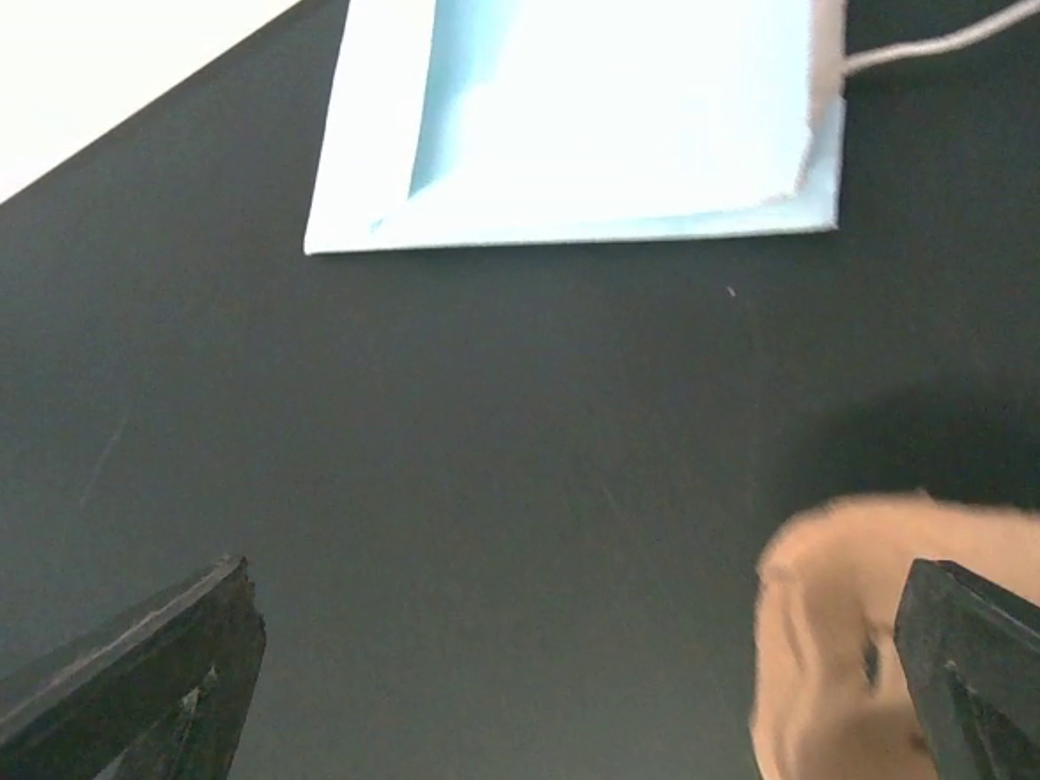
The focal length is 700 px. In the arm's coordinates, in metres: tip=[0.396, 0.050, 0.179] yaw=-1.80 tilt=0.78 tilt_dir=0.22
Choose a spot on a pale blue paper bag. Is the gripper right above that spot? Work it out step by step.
Pale blue paper bag: at (544, 84)
Spot straight below the gripper: (769, 549)
Gap right in the picture ≈ -0.076 m
Gap up in the picture ≈ 0.193 m
Picture right, in the arm's axes = (cos(yaw), sin(yaw)) = (cos(-1.80), sin(-1.80)) = (-0.227, -0.974)
Picture up, in the arm's axes = (-sin(yaw), cos(yaw)) = (0.974, -0.227)
Move = gap right · picture right + gap up · picture up = -0.076 · (-0.227, -0.974) + 0.193 · (0.974, -0.227) = (0.205, 0.030) m
Goal = tip + move = (0.396, 0.050) + (0.205, 0.030) = (0.601, 0.080) m
Distance to move = √(0.205² + 0.030²) = 0.207 m
Lined up (within 0.02 m)? 0.207 ≥ 0.02, so no
